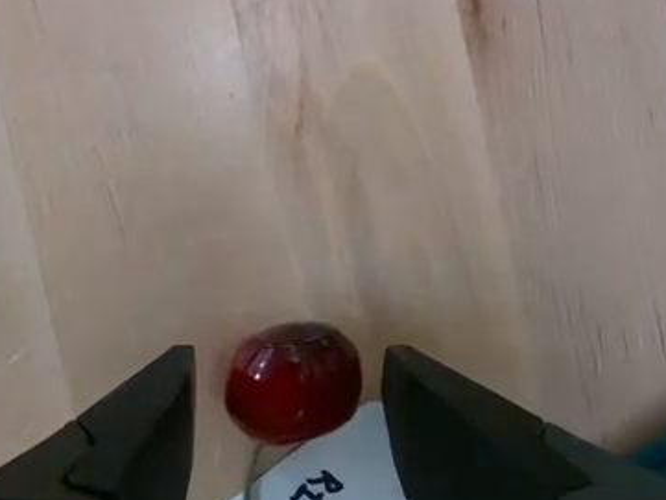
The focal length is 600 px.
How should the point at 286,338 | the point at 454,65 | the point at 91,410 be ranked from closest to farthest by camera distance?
1. the point at 91,410
2. the point at 286,338
3. the point at 454,65

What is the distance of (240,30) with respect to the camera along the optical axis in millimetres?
115

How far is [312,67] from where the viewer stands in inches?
4.66

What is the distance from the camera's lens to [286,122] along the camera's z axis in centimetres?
11.7

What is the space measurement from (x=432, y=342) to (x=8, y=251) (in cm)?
8.4

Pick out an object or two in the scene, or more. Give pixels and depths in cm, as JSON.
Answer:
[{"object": "dark red cherry", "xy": [292, 379], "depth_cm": 9.8}]

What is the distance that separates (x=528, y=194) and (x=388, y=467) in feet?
0.201

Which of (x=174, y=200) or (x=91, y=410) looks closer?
(x=91, y=410)

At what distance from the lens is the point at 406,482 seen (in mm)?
96

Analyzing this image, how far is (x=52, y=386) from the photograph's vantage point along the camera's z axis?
0.348 feet

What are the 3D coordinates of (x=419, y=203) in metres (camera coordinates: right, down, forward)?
(0.017, -0.009, 0.123)

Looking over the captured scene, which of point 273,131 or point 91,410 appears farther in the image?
point 273,131

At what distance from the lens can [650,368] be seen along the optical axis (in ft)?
0.435

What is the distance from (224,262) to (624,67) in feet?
0.299

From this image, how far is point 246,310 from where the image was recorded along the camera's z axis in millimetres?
114

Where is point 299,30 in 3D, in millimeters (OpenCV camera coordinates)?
(-7, -43, 118)

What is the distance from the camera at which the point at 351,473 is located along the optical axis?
0.116m

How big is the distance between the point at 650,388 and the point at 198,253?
97 mm
